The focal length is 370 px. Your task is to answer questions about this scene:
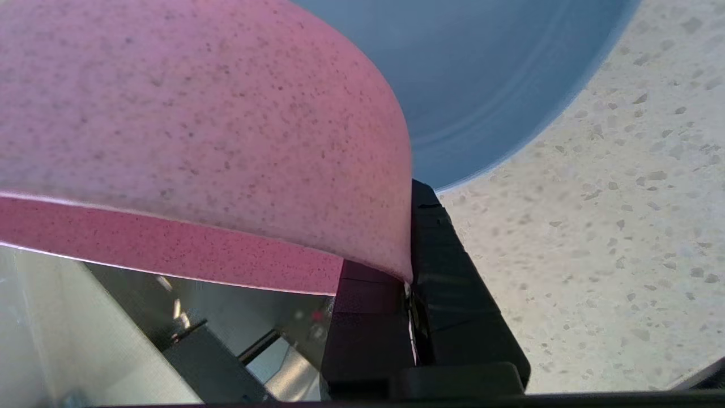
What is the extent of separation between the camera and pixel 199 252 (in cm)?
18.3
